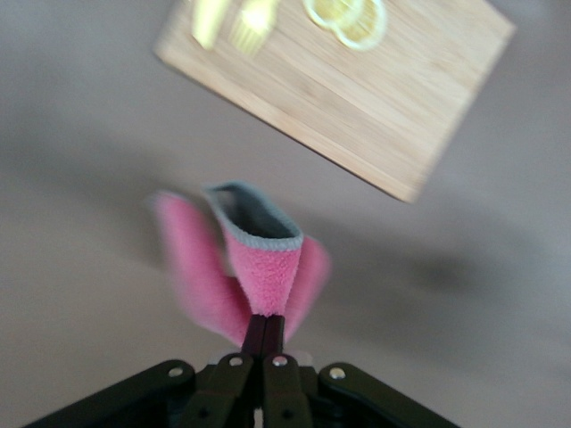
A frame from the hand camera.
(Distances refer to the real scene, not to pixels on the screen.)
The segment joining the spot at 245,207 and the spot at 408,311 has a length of 0.358 m.
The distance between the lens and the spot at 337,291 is 0.459 m.
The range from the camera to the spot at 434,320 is 0.501 m.
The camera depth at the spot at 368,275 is 0.462 m.
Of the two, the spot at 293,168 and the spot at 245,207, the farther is the spot at 293,168.
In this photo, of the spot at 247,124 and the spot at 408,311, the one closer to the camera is the spot at 247,124.
